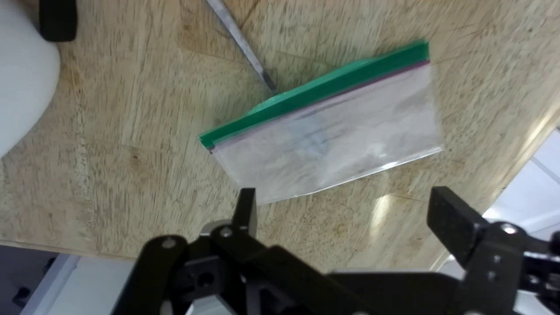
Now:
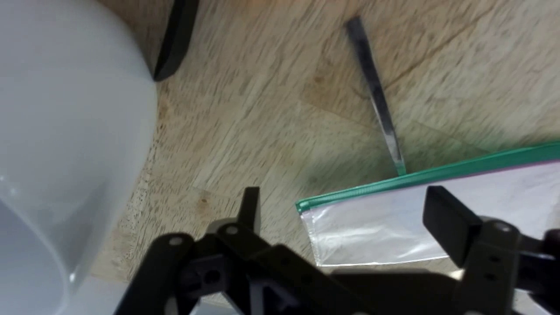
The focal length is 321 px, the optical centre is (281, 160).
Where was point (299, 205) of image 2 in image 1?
[203, 141]
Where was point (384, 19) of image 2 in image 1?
out of view
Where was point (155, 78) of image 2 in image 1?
[47, 40]
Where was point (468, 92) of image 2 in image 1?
[310, 17]
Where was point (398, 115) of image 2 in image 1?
[263, 48]
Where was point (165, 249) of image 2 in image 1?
on the gripper
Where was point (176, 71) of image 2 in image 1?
[75, 39]
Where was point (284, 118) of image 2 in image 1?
[172, 67]
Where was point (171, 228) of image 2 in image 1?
[117, 189]
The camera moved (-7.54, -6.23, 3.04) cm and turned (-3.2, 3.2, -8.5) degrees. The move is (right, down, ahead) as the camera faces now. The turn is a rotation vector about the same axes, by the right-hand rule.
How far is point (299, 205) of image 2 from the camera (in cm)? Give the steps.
Same point in image 1: (203, 141)
Lens distortion: small
With the camera's turn undone = (203, 141) rotated by (3.2, -3.2, 8.5) degrees = (188, 110)
Disparity in x = 188 - 299 = -111 px
Pixels from centre = 188 - 281 = -93 px
Depth = (focal length · move right - pixels from centre · move ahead) / disparity = (321 · (-7.54) - (-93) · 3.04) / (-111) = (-2420.34 - (-282.72)) / (-111) = -2137.62 / (-111) = 19.3 cm
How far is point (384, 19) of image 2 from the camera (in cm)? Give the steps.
Same point in image 1: out of view, so can't triangulate
Estimated depth ≈ 14.5 cm
